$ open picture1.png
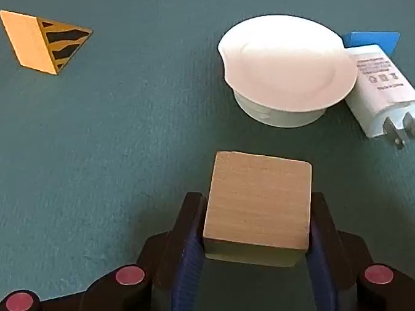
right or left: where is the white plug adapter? right
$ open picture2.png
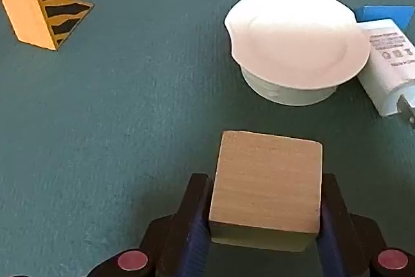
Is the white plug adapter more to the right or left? right
